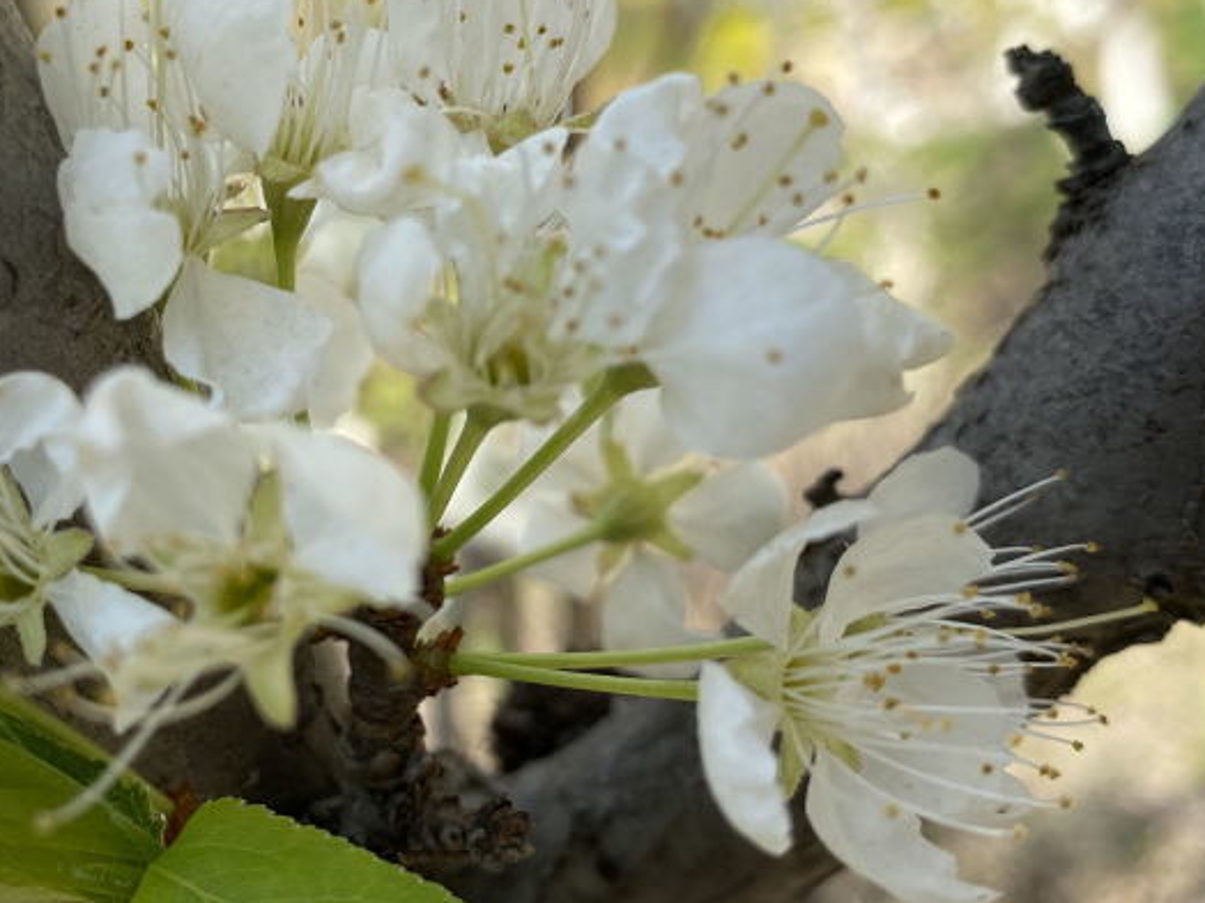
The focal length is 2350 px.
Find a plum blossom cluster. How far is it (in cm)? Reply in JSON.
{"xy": [520, 364], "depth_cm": 8.5}
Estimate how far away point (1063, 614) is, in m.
0.098
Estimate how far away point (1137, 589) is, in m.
0.096
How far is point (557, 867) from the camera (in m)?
0.108
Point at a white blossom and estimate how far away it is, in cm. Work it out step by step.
Location: (626, 267)
Opposite edges: (320, 191), (943, 338)
Size in the image = sqrt((943 - 320)^2 + (338 - 191)^2) = 640 px
Real size: about 2.2 cm
Distance = focal length * real size / size in the image = 2350 * 2.2 / 640 = 8.1 cm
